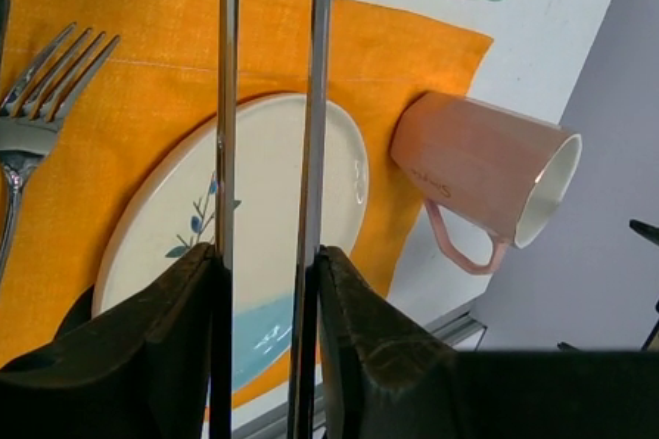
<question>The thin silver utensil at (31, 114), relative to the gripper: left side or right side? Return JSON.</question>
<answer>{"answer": "left"}</answer>
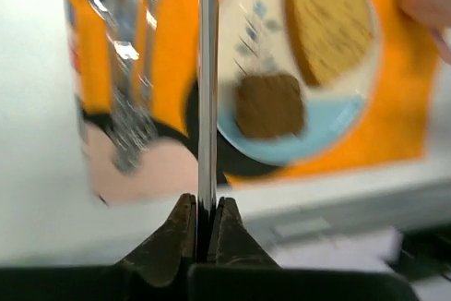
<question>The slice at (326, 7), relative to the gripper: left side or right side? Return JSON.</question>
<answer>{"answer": "right"}</answer>
